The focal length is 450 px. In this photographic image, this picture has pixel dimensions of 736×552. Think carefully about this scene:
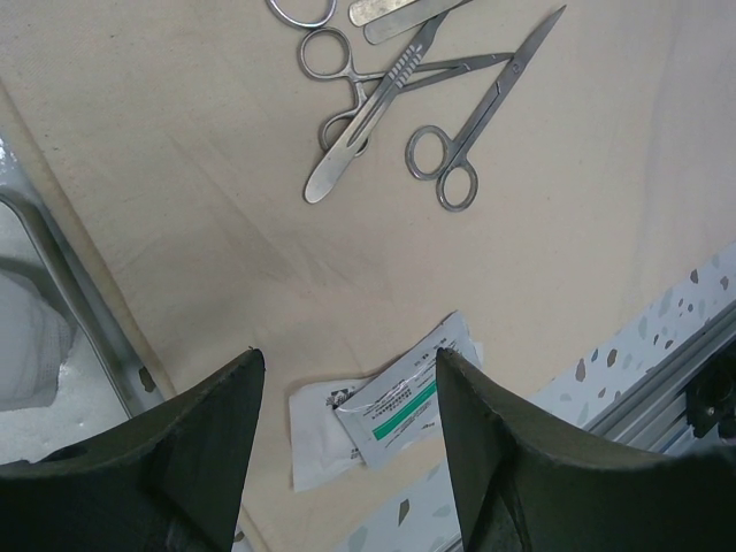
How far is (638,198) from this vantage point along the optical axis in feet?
1.106

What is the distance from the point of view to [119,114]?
163mm

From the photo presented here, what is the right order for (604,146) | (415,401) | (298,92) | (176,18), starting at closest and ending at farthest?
(176,18)
(298,92)
(415,401)
(604,146)

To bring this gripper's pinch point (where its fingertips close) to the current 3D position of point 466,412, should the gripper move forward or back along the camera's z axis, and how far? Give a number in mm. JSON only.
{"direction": "back", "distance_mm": 44}

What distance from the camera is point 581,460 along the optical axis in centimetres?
6.0

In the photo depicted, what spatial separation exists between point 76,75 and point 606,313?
35.7cm

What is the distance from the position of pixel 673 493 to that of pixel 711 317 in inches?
20.09

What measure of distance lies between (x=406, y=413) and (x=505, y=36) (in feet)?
0.708

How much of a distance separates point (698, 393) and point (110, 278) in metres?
0.515

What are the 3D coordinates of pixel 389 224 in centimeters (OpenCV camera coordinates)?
(0.7, -2.8, 23.3)

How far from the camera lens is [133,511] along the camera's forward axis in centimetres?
6.4

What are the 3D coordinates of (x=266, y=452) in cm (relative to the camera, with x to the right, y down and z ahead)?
(-5.4, 8.6, 22.2)

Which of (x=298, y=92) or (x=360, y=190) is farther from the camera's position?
(x=360, y=190)

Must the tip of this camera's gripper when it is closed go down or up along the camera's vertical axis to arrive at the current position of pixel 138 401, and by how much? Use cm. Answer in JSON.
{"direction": "down", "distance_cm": 2.8}

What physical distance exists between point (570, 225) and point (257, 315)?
0.716 feet

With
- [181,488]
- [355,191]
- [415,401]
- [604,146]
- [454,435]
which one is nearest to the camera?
[181,488]

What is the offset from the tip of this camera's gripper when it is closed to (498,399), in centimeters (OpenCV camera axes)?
(3.5, 0.2, -5.0)

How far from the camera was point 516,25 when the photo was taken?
0.812 ft

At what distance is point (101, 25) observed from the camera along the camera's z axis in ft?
0.512

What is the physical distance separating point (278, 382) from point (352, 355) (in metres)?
0.041

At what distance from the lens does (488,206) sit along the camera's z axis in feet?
0.866

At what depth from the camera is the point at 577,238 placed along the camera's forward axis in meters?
0.311

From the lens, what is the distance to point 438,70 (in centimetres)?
22.8

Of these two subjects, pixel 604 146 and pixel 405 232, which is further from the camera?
pixel 604 146

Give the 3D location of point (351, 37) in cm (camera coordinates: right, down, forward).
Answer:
(-1.1, -11.1, 20.3)

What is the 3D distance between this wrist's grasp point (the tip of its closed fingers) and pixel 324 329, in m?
0.079

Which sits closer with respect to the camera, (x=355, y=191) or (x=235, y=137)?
(x=235, y=137)
